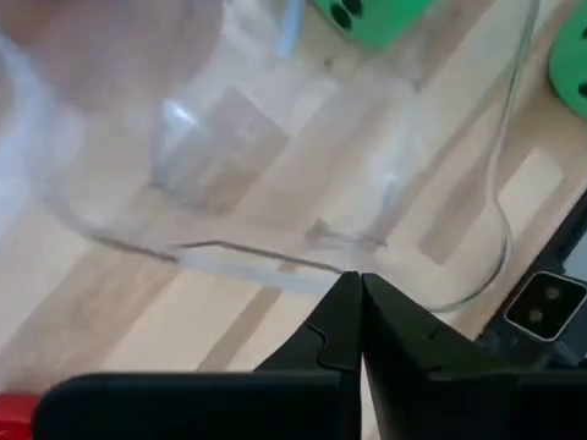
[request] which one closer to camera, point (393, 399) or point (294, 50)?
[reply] point (393, 399)
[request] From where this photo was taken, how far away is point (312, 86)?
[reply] about 238 millimetres
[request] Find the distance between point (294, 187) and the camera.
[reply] about 240 millimetres
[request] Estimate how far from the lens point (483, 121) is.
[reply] about 256 millimetres
